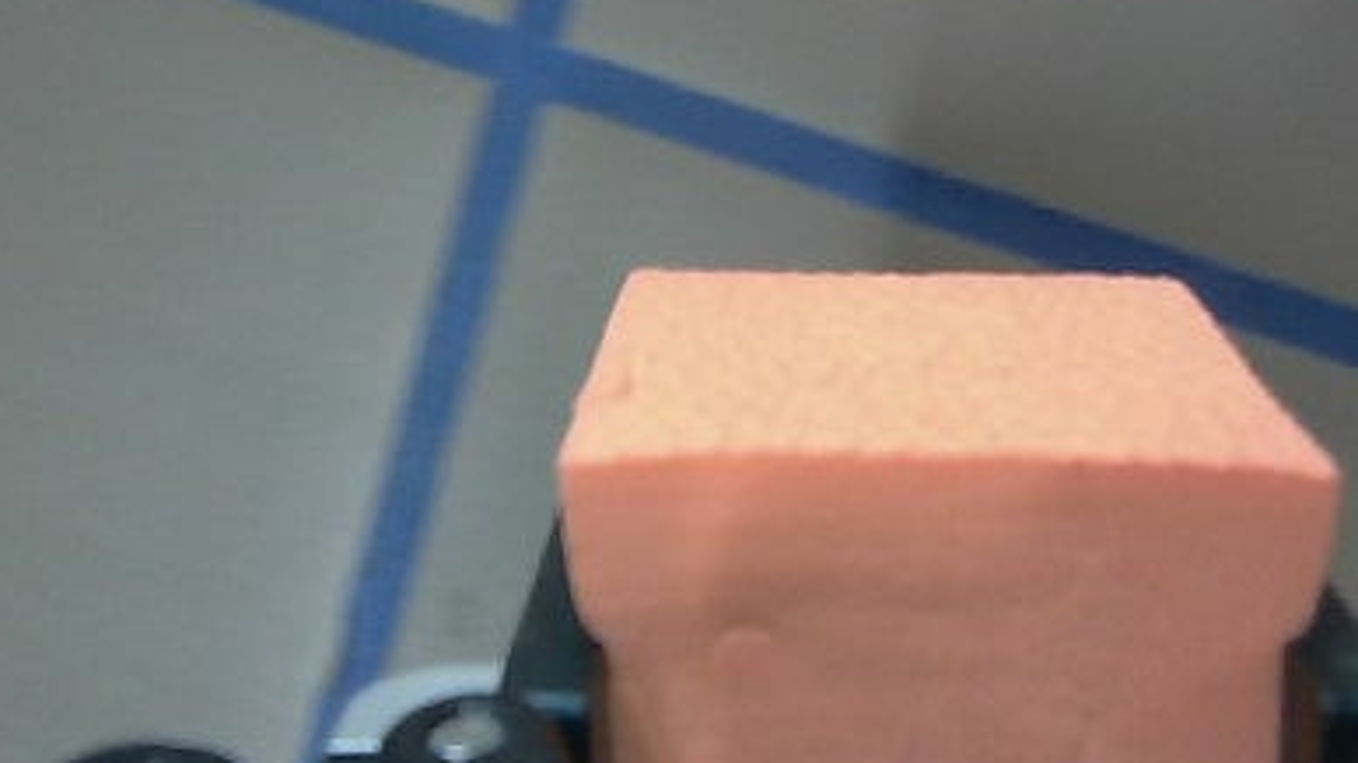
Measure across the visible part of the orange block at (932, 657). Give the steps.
Real size ≈ 5.4 cm
Opposite edges: (607, 653), (1279, 663)
Size in pixels = √((1279 - 607)² + (663 - 653)²) = 672 px
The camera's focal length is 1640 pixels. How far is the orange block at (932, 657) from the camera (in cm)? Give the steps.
Distance from the camera = focal length · real size / size in pixels = 1640 · 5.4 / 672 = 13.2 cm
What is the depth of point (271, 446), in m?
0.287
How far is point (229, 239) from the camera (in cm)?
28.6
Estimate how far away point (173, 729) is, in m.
0.291
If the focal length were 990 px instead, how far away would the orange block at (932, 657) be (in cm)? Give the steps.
Distance from the camera = focal length · real size / size in pixels = 990 · 5.4 / 672 = 8.0 cm
